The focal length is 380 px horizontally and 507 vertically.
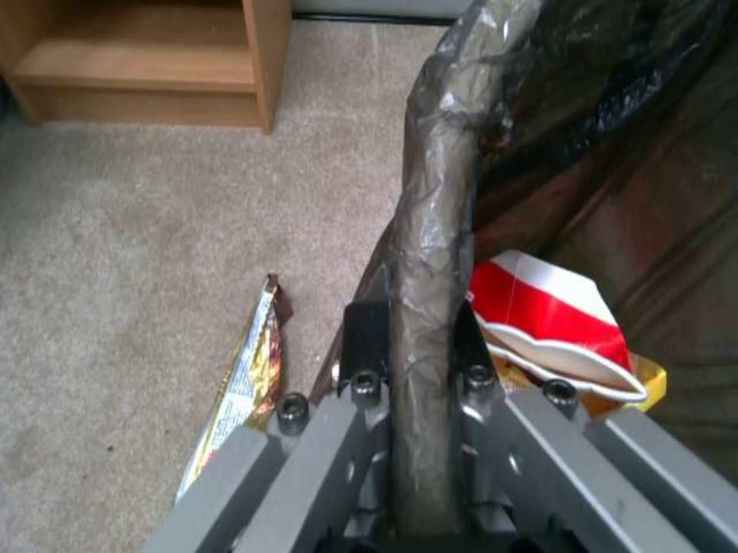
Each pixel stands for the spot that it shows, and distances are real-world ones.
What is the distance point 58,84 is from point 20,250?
0.23 meters

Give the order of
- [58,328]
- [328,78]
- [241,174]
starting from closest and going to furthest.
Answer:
[58,328]
[241,174]
[328,78]

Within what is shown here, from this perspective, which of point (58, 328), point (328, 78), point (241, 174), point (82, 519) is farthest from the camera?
point (328, 78)

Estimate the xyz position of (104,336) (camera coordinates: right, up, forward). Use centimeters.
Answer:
(-31.4, -5.1, 44.7)

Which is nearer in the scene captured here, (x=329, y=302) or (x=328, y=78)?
(x=329, y=302)

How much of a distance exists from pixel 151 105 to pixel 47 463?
446 millimetres

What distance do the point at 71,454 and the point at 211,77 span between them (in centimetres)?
46.6

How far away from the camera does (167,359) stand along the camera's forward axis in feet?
1.45

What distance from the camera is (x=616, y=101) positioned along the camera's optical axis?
0.17 m

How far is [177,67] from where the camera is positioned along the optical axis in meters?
0.64

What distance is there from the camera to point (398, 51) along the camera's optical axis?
79.3cm

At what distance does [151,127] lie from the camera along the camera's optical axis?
0.64 metres

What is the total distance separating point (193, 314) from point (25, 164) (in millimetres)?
377

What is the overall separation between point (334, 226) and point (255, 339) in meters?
0.18

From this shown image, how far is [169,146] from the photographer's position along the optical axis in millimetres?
616

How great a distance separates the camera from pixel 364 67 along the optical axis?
757mm

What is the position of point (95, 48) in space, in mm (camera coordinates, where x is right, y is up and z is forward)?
(-467, 299, 640)

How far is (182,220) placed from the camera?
540 mm

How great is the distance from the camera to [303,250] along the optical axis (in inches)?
20.70

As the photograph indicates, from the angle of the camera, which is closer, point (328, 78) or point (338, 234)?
point (338, 234)

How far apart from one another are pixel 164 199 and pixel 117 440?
275mm

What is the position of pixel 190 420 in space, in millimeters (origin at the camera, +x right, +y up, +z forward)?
(-199, -120, 420)
